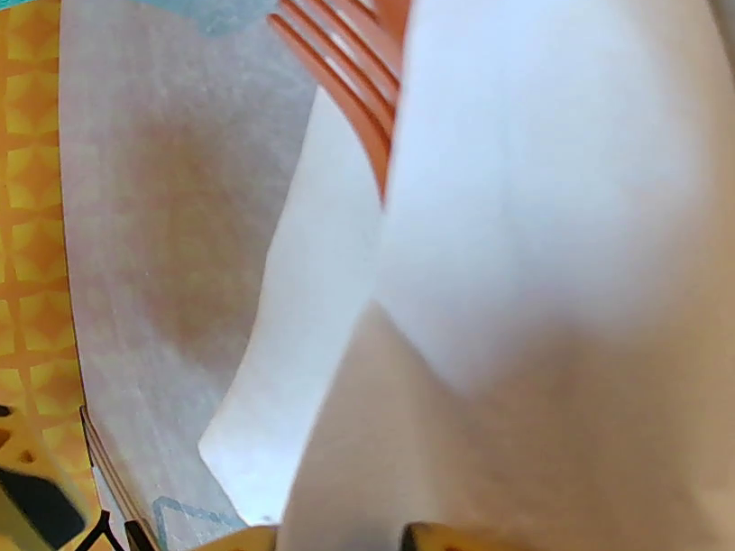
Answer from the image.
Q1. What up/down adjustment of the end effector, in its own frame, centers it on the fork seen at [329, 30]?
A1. 7.0 cm up

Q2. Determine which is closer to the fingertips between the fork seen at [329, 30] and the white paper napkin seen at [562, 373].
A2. Nearer: the white paper napkin

